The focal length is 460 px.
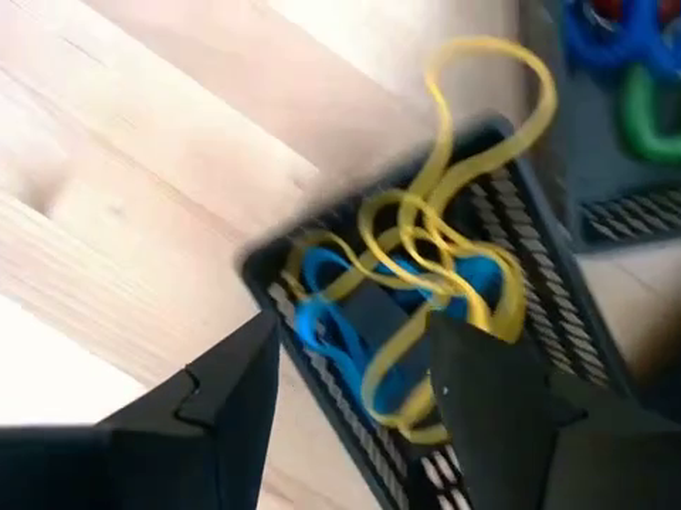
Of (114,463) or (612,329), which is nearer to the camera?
(114,463)

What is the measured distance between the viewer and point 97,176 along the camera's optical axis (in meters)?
0.212

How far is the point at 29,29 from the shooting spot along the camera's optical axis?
0.200 metres

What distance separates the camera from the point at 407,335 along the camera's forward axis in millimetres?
194

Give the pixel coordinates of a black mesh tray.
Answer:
(527, 206)

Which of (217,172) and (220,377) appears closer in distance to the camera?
(220,377)

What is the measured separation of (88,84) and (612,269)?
0.269m

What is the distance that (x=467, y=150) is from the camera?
172 millimetres

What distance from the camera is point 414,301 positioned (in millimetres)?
193

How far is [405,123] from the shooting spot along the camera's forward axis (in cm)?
21.9

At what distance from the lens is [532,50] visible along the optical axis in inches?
7.91

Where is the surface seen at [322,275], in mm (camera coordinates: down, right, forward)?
(8, -8, 190)

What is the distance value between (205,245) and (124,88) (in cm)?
8.2

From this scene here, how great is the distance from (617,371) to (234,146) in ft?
0.622

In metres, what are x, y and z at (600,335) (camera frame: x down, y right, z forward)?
(0.031, 0.101, 0.185)

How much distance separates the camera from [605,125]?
0.223 meters

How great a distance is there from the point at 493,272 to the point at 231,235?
122 millimetres

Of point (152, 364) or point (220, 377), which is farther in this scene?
point (152, 364)
